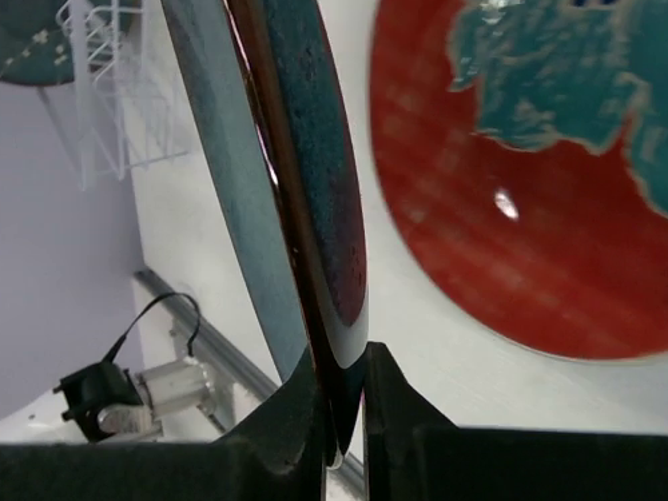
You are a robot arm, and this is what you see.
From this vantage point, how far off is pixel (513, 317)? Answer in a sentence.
Pixel (513, 317) has a depth from the camera of 24.2 centimetres.
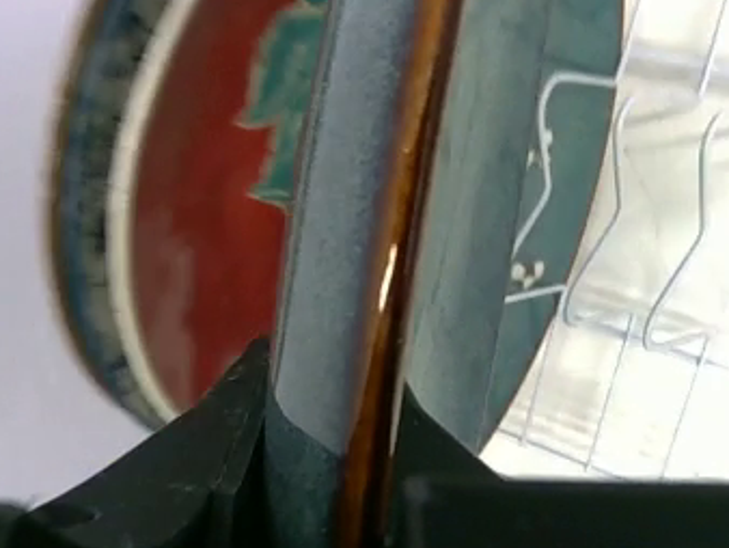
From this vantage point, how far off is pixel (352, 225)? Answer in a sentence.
Pixel (352, 225) has a depth from the camera of 8.4 centimetres.
